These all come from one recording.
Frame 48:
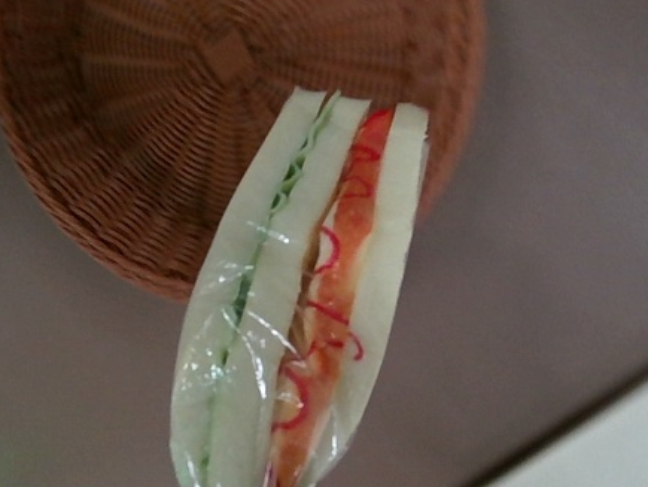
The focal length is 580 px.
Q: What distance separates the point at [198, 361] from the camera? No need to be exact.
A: 13 cm.
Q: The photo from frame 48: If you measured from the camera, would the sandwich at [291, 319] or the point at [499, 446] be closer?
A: The sandwich at [291, 319].
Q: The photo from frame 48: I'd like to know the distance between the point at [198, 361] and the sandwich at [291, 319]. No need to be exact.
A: 2 cm.
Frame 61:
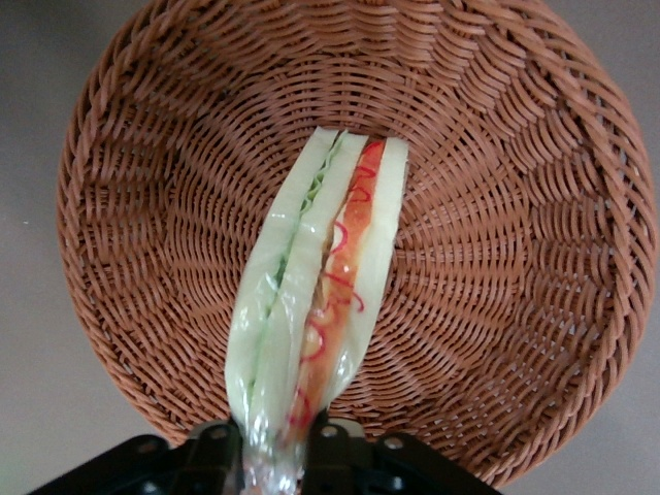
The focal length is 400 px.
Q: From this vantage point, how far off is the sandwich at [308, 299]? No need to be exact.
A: 15 cm.
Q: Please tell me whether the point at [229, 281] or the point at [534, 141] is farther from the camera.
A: The point at [229, 281].
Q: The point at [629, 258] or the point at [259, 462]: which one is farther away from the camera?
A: The point at [629, 258].
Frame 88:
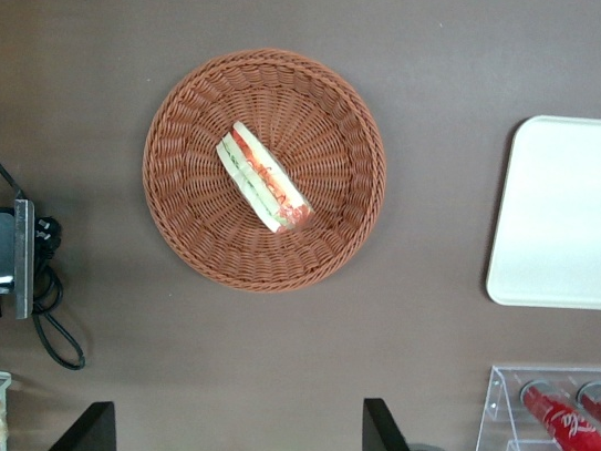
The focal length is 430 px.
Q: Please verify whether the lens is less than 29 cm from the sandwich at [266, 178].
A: Nope.
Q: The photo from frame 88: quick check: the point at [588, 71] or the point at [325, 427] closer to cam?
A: The point at [588, 71].
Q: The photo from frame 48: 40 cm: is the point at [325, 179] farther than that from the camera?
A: Nope.
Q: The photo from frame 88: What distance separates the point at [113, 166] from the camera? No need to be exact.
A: 56 cm.
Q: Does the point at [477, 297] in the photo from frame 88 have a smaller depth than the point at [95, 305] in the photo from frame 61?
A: Nope.
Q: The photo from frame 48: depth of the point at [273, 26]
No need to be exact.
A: 35 cm.
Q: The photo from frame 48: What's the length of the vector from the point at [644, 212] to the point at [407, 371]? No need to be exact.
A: 17 cm.
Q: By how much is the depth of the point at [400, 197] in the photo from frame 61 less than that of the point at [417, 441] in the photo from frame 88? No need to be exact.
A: 50 cm.
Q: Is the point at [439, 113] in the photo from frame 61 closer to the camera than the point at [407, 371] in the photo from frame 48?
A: Yep.
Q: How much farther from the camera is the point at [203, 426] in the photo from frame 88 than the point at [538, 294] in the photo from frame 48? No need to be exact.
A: 30 cm.
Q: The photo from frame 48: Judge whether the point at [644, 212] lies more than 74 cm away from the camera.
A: Nope.
